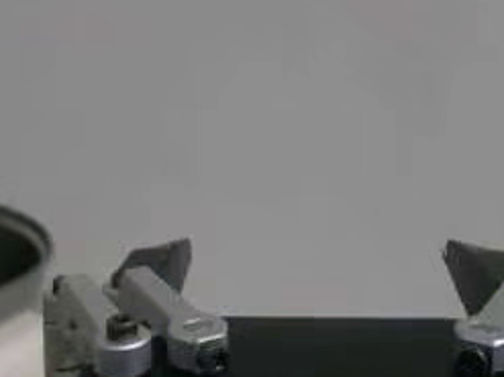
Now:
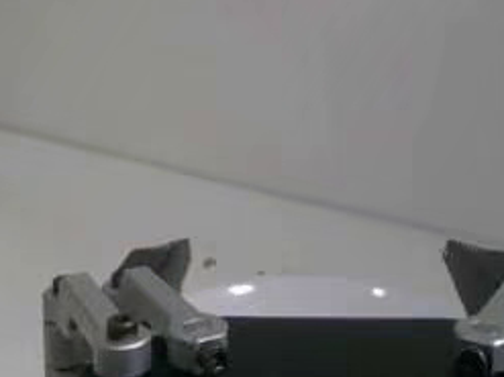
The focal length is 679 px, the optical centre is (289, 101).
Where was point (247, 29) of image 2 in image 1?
[362, 309]
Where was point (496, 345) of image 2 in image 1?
on the gripper
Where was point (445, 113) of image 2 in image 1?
out of view
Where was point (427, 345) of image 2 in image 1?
on the gripper
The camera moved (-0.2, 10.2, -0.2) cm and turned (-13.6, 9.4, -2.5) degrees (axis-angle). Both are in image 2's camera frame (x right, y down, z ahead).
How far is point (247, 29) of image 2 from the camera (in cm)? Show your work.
Match in image 1: (362, 309)
Lens distortion: small
Without the rotation = (362, 309) rotated by (13.6, -9.4, 2.5) degrees = (244, 141)
Disparity in y = 141 − 29 = 112 px
Pixels from centre = 141 − 101 = 40 px
Depth = (focal length × move down − pixels from centre × move ahead) ÷ disparity = (679 × 10.2 − 40 × (-0.2)) ÷ 112 = (6925.8 − (-8)) ÷ 112 = 6933.8 ÷ 112 = 61.9 cm
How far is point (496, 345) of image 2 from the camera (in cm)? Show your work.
Match in image 1: it moves with the camera, so can't triangulate
Depth by eye ≈ 14.9 cm
